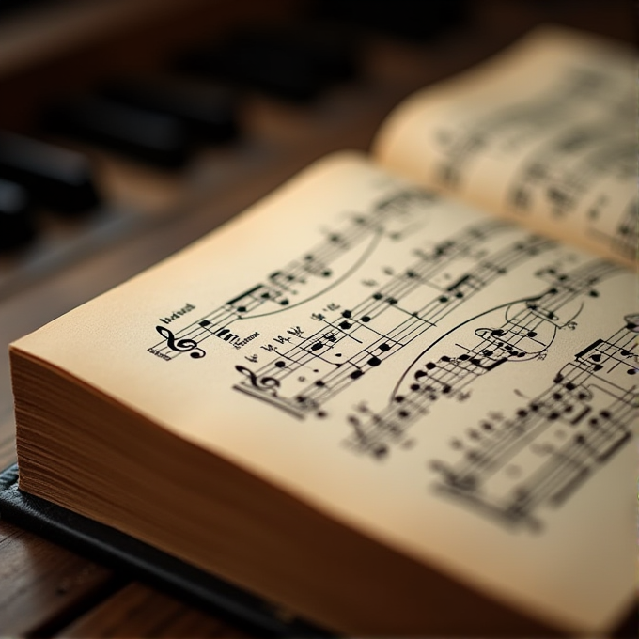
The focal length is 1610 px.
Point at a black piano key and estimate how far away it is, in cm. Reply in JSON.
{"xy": [274, 64], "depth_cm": 79.6}
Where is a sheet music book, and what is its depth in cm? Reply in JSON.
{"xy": [382, 371], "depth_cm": 47.0}
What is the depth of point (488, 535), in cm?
41.4
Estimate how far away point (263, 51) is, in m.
0.811
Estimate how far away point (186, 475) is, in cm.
44.6
